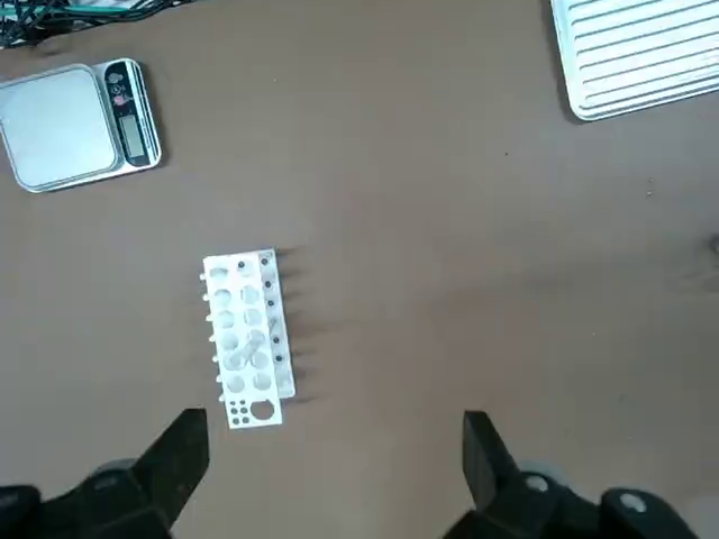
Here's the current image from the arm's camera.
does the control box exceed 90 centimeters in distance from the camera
Not in view.
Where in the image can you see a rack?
(245, 339)
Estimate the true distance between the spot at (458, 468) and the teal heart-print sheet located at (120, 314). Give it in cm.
Not found.
